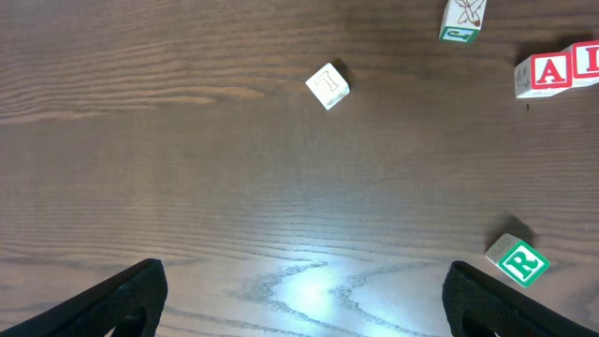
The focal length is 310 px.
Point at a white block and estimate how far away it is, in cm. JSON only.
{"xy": [544, 73], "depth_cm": 24.7}
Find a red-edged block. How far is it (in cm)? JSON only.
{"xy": [583, 75], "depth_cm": 24.4}
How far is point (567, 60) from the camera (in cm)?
24.5
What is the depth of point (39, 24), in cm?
40.2
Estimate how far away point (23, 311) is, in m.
0.404
